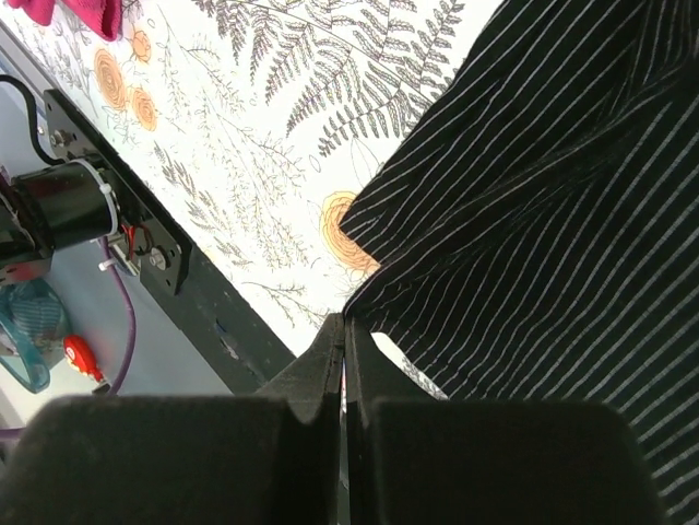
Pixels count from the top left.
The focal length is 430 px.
Query: Straight-line distance, point <49, 316> to the desk at <273, 98>? (Unit: centimetres) Reply in plain English.
Result: ~64.1 cm
Query: Which is farther away in this picture, the desk at <273, 98> or point <182, 378>? Reply in plain English.
Result: point <182, 378>
Query: Tell me which of point <652, 397> and point <49, 316> is more distant from the lens. Reply in plain English.
Result: point <49, 316>
Query: Next, the distance between point <652, 397> and point <182, 378>. (Unit: centimetres) Reply in plain English.
Result: That's roughly 41.6 cm.
Query: How far does point <279, 38> lie from the point of view of this shot? (Unit: centimetres) Reply in plain English.
Result: 18.4 cm or so.
Query: Point <324, 498> or point <473, 257>, farther from camera? Reply in plain English.
Result: It's point <473, 257>.
Query: quick q: point <660, 444> under 33 cm from the cam?
Result: Yes.
Query: what's the real distance point <324, 498> to point <660, 444>
(Unit: centimetres) Reply in plain English.
Result: Looks like 13.6 cm.
